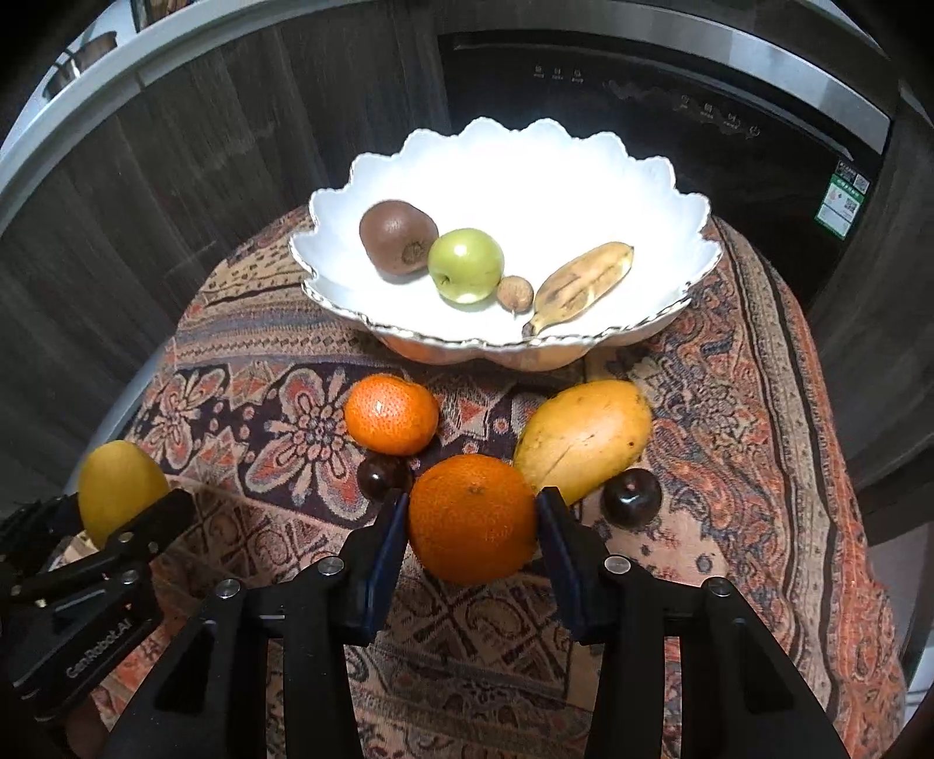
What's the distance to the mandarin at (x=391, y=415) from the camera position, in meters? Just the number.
0.162

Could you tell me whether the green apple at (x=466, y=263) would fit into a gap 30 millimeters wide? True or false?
False

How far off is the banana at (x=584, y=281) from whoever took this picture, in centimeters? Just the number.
19.9

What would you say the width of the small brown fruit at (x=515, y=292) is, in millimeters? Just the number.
23

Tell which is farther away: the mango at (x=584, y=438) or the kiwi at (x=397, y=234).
kiwi

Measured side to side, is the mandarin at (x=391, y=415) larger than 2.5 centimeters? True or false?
True

